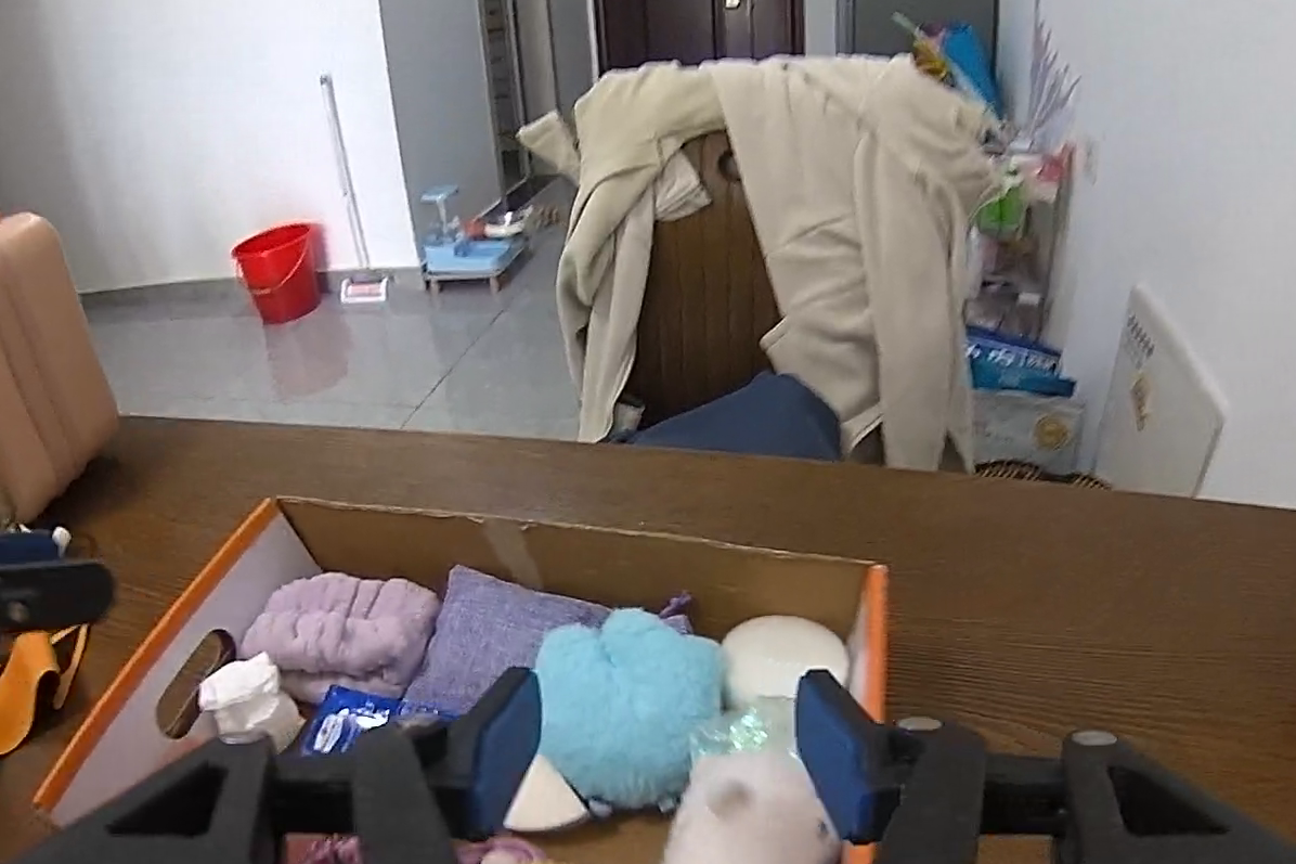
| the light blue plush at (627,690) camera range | 31.5 centimetres |
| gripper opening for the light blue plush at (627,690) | 6.9 centimetres |
